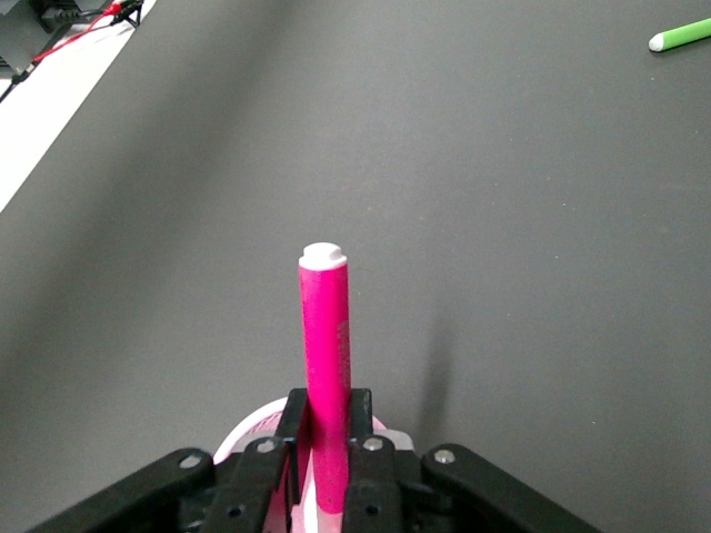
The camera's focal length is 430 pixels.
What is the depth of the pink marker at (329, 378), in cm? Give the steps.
Real size ~ 1.4 cm
Opposite edges: (307, 379), (350, 378)
Size in pixels = sqrt((350 - 307)**2 + (379 - 378)**2) = 43 px
Depth = focal length * real size / size in pixels = 430 * 1.4 / 43 = 14.0 cm
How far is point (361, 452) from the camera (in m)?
0.116
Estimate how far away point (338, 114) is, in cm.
42.7
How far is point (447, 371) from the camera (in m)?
0.288
